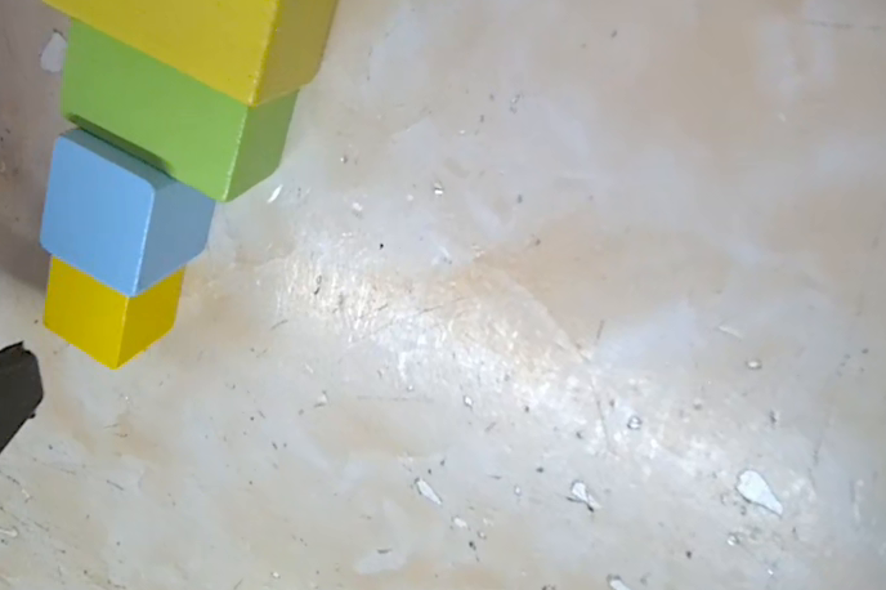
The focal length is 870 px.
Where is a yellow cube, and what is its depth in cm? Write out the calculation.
Pixel: (112, 322)
Endpoints: (43, 311), (174, 320)
Span in pixels = √((174 - 43)² + (320 - 311)²) = 131 px
Real span ≈ 3.3 cm
Depth = focal length · real span / span in pixels = 870 · 3.3 / 131 = 21.9 cm
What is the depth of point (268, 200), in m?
0.221
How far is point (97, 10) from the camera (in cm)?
19.2
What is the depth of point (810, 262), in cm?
17.2
